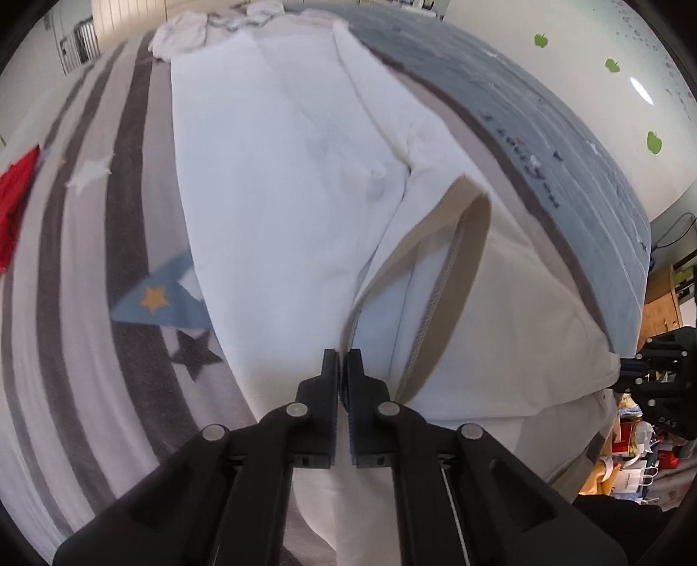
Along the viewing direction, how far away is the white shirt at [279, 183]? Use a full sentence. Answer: The image puts the white shirt at [279, 183] at a depth of 0.167 m.
